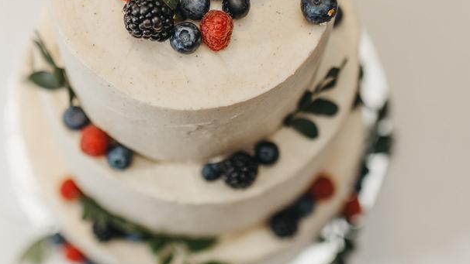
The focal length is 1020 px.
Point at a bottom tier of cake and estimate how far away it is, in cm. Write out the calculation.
Location: (203, 254)
Edges: (31, 215), (373, 200)
Span in pixels = √((373 − 31)² + (215 − 200)²) = 342 px
Physical span ≈ 23.6 cm
Depth = focal length × physical span ÷ span in pixels = 1020 × 23.6 ÷ 342 = 70.4 cm
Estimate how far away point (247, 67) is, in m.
0.531
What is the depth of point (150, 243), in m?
0.684
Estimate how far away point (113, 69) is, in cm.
52.7
